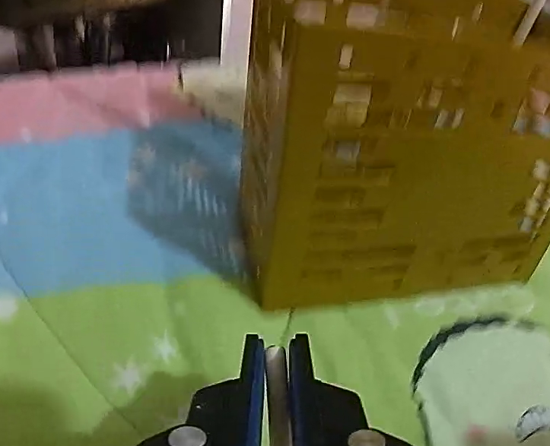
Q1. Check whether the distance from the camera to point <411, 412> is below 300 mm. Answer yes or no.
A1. yes

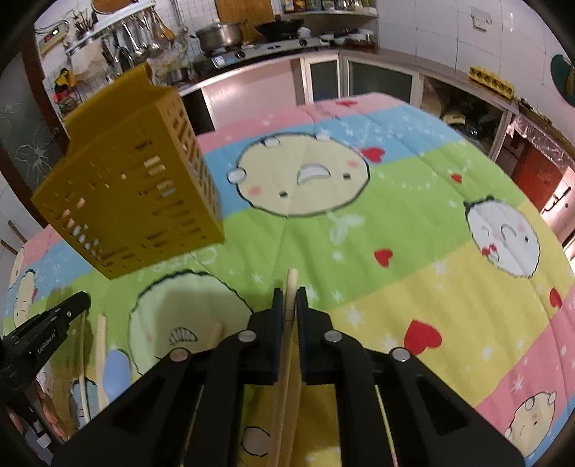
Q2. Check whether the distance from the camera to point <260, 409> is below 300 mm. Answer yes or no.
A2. yes

